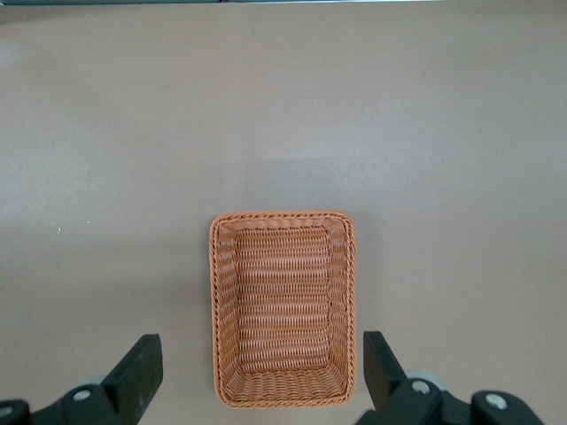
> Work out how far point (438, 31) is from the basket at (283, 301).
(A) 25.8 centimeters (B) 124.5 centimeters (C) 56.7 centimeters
C
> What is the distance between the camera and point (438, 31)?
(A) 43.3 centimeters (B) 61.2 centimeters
B
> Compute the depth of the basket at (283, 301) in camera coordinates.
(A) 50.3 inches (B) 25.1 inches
B
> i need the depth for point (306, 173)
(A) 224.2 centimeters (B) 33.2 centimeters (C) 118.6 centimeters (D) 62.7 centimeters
D
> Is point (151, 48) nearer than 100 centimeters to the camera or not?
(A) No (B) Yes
B
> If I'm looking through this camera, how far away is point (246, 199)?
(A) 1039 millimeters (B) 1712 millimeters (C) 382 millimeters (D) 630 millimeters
D
